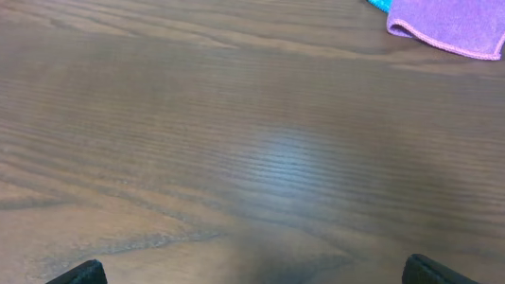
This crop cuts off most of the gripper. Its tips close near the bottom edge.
[request] In order to align with the purple cloth near [465, 26], should the arm translate left or right? Tell me briefly.
[reply] The answer is right.
[request] Looking down the gripper's axis, how far ahead of the tips is the purple cloth near [465, 26]? Tell me briefly.
[reply] 228 mm in the pointing direction.
